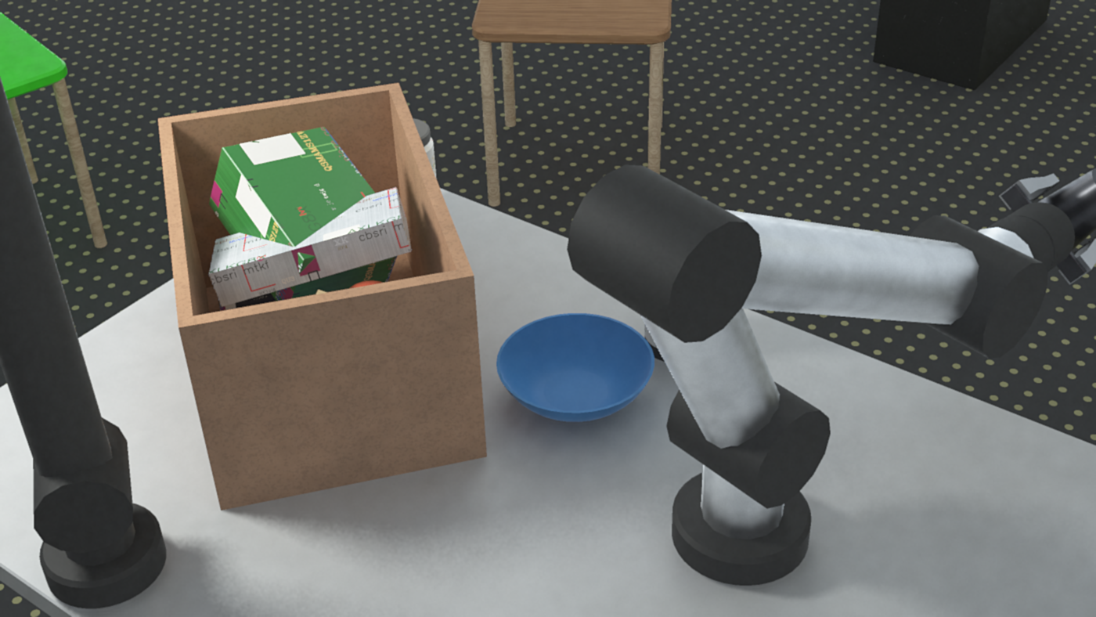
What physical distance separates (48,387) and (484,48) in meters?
2.133

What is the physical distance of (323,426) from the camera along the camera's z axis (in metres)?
1.325

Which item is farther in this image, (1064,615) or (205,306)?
(205,306)

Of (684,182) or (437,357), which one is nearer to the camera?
(437,357)

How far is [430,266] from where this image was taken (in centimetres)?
146.4

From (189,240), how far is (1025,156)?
2.607 m

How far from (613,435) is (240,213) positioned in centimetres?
43.1

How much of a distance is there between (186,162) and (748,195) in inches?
81.33

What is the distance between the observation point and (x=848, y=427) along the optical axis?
142.2cm

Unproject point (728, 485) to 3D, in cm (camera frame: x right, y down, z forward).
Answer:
(15.5, 15.3, 122.4)

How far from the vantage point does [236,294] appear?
1348 millimetres

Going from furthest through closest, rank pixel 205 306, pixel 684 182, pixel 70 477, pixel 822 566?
pixel 684 182, pixel 205 306, pixel 822 566, pixel 70 477

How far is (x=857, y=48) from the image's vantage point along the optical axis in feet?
13.125

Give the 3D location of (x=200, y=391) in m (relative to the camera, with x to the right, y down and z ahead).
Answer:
(-0.309, 0.073, 1.264)

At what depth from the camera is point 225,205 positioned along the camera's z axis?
1.428 m

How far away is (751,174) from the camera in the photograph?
137.07 inches

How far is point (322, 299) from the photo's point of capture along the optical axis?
4.089ft

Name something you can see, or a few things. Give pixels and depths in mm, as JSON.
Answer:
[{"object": "box", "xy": [330, 247], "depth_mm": 1343}]
